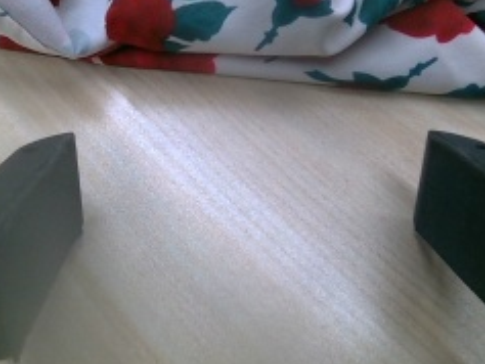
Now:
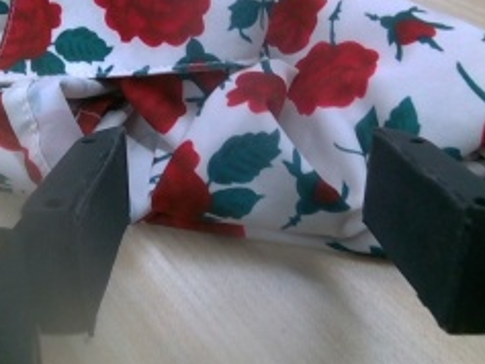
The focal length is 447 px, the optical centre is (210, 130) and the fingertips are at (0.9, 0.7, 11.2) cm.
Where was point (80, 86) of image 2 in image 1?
out of view
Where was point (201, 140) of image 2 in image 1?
out of view
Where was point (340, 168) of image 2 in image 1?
out of view
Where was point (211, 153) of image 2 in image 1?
out of view
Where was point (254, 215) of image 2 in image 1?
[225, 34]
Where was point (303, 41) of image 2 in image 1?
out of view
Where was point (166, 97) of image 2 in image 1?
out of view
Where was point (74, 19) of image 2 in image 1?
out of view
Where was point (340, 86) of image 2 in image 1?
out of view
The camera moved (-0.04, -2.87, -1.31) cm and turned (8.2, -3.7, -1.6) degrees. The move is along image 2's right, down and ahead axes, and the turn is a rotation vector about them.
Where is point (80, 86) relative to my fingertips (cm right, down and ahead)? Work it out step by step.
Match in image 1: out of view, so can't triangulate
Estimated depth ≈ 12.7 cm
Right of the camera = (x - centre x) · depth / focal length = (80 - 210) · 12.7 / 447 = -3.7 cm
Down from the camera = (y - centre y) · depth / focal length = (86 - 130) · 12.7 / 447 = -1.3 cm
From the fingertips = (right, down, depth) - fingertips = (-3.7, -1.3, 12.7) - (0.9, 0.7, 11.2) = (-4.6, -2.0, 1.5) cm
Would closing now pinch that exact spot? no
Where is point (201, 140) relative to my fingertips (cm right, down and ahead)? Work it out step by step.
Match in image 1: out of view, so can't triangulate
Estimated depth ≈ 10.6 cm
Right of the camera = (x - centre x) · depth / focal length = (201 - 210) · 10.6 / 447 = -0.2 cm
Down from the camera = (y - centre y) · depth / focal length = (140 - 130) · 10.6 / 447 = 0.2 cm
From the fingertips = (right, down, depth) - fingertips = (-0.2, 0.2, 10.6) - (0.9, 0.7, 11.2) = (-1.1, -0.5, -0.6) cm
Would closing now pinch that exact spot? yes
